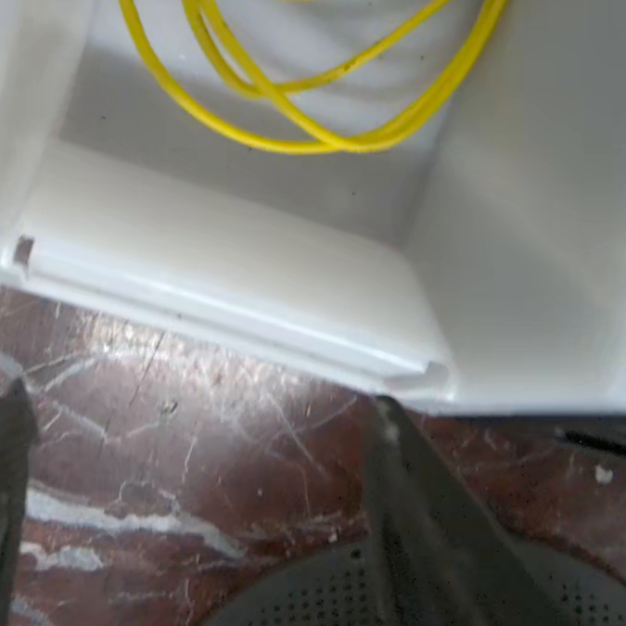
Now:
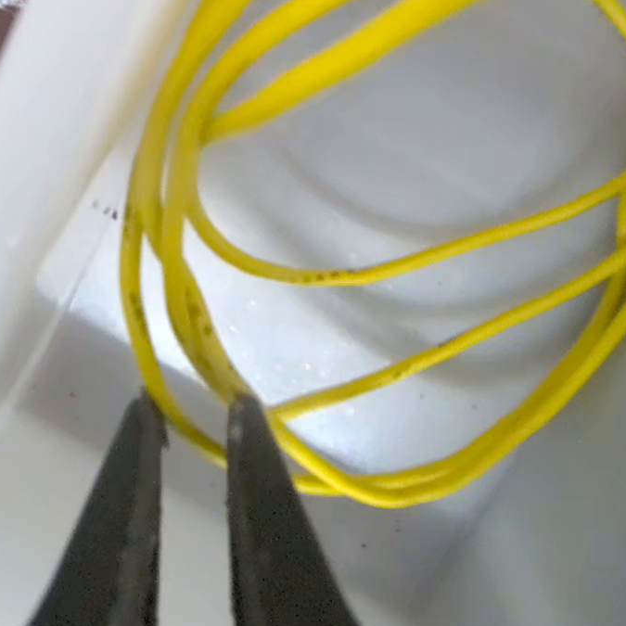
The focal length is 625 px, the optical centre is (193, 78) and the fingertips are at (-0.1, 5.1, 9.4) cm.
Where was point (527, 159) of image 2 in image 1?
out of view
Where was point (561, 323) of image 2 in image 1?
[465, 6]
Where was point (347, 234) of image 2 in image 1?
out of view
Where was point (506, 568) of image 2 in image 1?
[468, 167]
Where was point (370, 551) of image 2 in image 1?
[359, 196]
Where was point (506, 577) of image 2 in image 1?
[469, 172]
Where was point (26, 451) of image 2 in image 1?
[75, 167]
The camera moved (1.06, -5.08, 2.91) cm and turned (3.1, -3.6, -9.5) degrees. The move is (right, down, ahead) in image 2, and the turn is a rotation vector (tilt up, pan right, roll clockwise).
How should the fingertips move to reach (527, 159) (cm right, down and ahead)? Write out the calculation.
In image 1: out of view, so can't triangulate
Depth by eye ≈ 12.4 cm
Right of the camera = (x − centre x) × depth / focal length = (527 − 193) × 12.4 / 625 = 6.6 cm
Down from the camera = (y − centre y) × depth / focal length = (159 − 78) × 12.4 / 625 = 1.6 cm
Offset = (right, down, depth) − fingertips = (6.6, 1.6, 12.4) − (-0.1, 5.1, 9.4) = (6.7, -3.5, 3.0) cm
Between the fingers? no
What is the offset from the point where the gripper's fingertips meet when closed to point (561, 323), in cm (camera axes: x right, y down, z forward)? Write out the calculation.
In image 1: (465, 6)
Lens distortion: small, but non-square pixels can throw off triangulation
Depth by eye ≈ 12.8 cm
Right of the camera ≈ 7.5 cm
Down from the camera ≈ 4.7 cm
Offset = (right, down, depth) − fingertips = (7.5, 4.7, 12.8) − (-0.1, 5.1, 9.4) = (7.6, -0.4, 3.4) cm
Between the fingers? no
